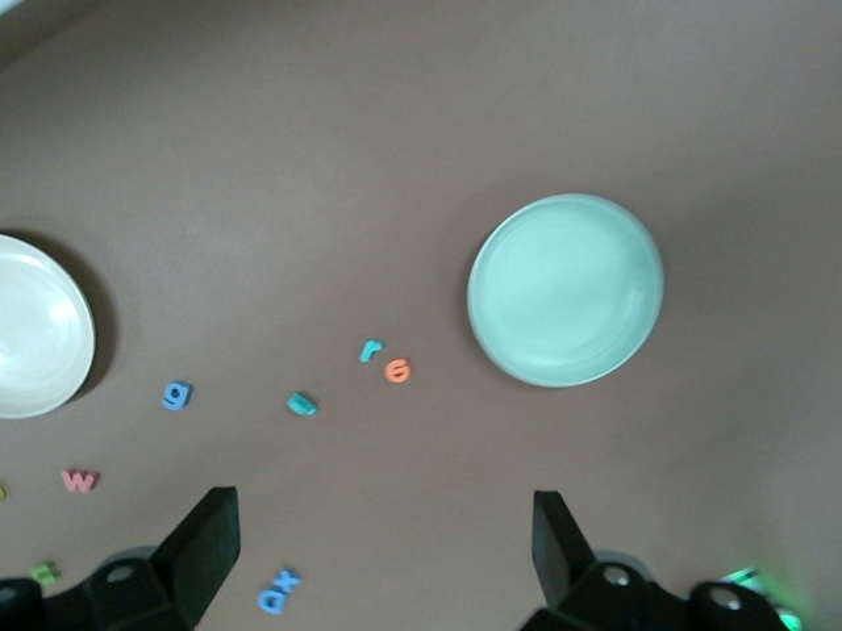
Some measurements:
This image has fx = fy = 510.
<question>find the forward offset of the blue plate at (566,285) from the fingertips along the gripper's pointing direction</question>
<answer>About 387 mm along the axis.</answer>
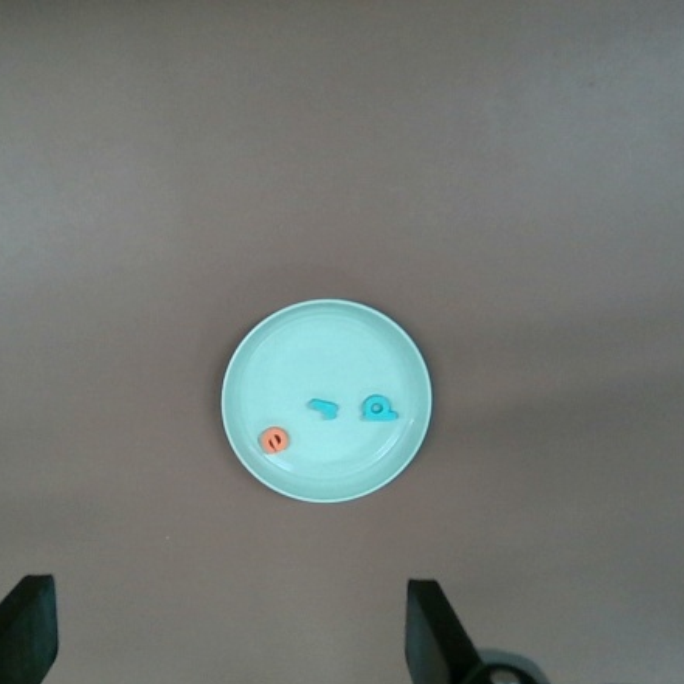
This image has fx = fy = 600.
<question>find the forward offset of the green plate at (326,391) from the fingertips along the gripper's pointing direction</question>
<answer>About 425 mm along the axis.</answer>
